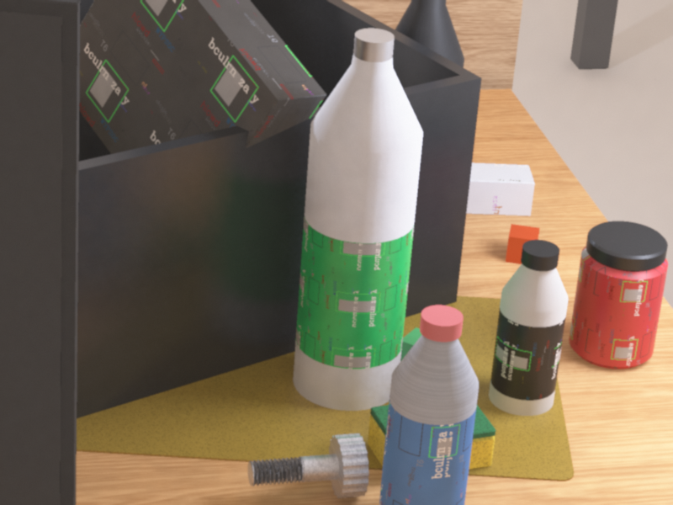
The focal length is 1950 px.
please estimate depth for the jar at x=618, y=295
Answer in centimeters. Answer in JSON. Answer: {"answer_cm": 165}
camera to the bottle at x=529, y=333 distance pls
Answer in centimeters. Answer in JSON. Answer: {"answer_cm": 157}
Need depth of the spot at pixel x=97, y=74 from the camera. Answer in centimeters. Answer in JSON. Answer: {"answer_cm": 165}
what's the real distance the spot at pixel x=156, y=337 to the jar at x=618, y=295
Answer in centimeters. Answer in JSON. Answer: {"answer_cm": 39}
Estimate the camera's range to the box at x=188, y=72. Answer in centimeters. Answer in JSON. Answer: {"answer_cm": 157}
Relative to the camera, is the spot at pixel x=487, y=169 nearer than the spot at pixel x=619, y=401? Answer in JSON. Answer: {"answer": false}
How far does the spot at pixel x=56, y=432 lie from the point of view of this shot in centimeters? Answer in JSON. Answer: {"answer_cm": 127}
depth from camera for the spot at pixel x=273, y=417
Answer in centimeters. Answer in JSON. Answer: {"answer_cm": 158}
